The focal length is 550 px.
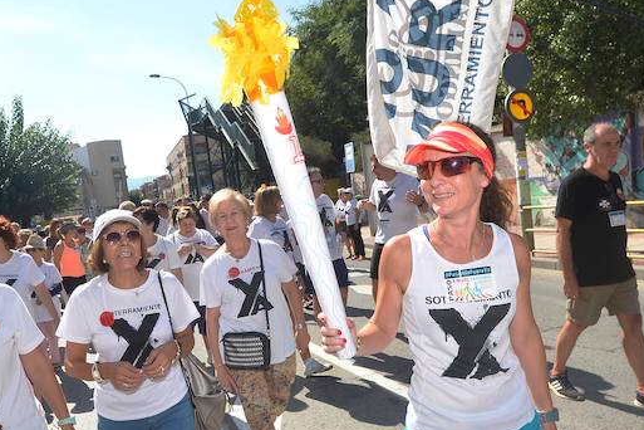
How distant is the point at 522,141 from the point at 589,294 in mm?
7891

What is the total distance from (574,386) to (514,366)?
328 centimetres

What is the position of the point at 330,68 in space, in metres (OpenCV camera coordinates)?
(0.29, -8.09, 32.57)

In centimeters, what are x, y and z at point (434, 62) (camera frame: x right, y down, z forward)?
(60, -83, 330)

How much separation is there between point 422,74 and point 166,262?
3260 millimetres

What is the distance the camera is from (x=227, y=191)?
11.6 ft

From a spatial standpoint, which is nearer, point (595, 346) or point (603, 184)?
point (603, 184)

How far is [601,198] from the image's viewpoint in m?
4.50

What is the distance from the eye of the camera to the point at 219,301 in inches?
134

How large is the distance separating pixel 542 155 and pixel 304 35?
755 inches

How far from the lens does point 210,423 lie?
113 inches

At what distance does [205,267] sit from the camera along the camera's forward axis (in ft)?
11.3

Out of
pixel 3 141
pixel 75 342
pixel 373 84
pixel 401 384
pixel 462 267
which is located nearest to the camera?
pixel 462 267

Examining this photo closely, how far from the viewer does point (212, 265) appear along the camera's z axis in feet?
11.2

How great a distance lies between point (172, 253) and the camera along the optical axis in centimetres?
544

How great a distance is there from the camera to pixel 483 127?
126 inches

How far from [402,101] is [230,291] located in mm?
1479

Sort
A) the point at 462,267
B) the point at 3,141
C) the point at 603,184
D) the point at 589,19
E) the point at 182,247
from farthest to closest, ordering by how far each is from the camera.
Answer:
the point at 3,141, the point at 589,19, the point at 182,247, the point at 603,184, the point at 462,267

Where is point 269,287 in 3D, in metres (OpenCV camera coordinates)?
(-0.34, 0.45, 3.43)

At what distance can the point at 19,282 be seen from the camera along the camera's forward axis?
16.3ft

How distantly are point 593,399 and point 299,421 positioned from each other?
2.37 m

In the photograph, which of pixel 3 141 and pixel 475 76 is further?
pixel 3 141

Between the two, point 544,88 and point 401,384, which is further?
point 544,88
